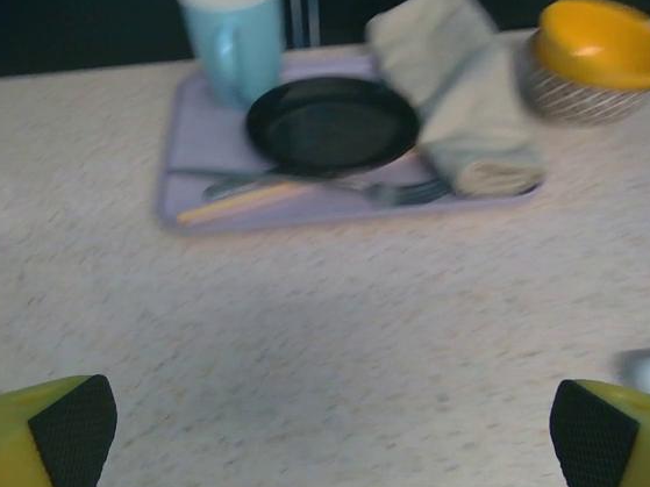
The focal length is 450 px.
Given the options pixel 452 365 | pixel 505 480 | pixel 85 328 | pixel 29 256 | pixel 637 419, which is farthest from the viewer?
pixel 29 256

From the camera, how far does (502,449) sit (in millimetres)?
242

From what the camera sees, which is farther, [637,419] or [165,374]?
[165,374]

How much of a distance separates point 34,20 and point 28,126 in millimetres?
113

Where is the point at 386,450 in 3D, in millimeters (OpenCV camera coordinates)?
(33, 111, 244)

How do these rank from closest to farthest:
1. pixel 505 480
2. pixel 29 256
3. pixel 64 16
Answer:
pixel 505 480 → pixel 29 256 → pixel 64 16

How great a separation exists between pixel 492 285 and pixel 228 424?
19.1 cm

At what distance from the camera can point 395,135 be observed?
381 mm

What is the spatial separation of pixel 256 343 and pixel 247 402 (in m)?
0.04

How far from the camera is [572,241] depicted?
329mm

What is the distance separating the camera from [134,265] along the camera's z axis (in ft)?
1.07

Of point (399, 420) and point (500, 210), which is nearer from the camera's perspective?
point (399, 420)

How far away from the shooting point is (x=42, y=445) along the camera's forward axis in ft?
0.24

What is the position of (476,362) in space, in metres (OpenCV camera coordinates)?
(0.091, 0.072, 0.274)

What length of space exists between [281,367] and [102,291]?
0.458ft

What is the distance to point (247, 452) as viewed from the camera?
0.802 feet

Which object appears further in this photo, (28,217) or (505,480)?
(28,217)

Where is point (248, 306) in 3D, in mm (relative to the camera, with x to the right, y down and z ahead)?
(-51, 42, 302)

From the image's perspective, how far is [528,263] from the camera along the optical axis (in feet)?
1.04

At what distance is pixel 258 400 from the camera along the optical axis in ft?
0.86

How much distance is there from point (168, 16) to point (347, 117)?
23.2cm

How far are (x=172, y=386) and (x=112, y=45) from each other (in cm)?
39.0

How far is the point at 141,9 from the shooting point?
457 mm
